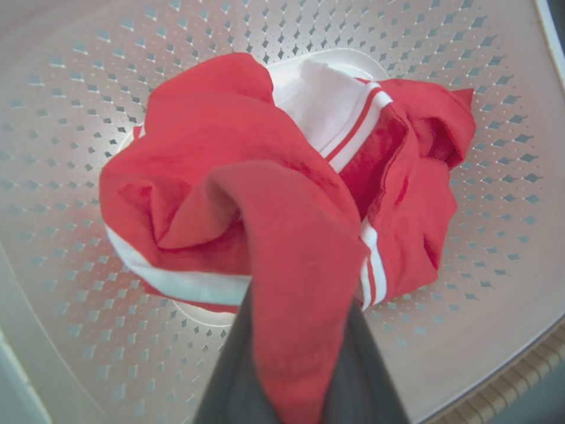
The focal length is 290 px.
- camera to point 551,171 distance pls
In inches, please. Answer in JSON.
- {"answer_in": 6.0}
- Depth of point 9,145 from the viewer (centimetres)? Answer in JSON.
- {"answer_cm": 13.5}
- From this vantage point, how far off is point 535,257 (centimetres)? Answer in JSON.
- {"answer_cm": 15.2}
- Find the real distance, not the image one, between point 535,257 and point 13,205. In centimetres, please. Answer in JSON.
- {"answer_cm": 27.1}
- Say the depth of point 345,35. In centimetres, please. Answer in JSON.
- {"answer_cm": 21.6}
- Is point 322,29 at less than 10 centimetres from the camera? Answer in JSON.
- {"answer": false}
